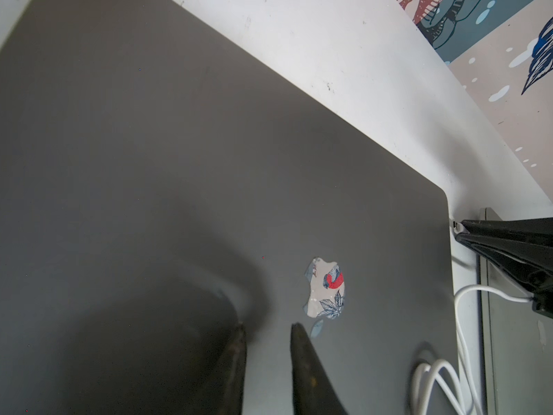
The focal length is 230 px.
the spot at (316, 21) camera distance - 18.1 cm
the spot at (67, 68) camera distance - 8.0 cm
the spot at (172, 42) camera distance - 10.4 cm
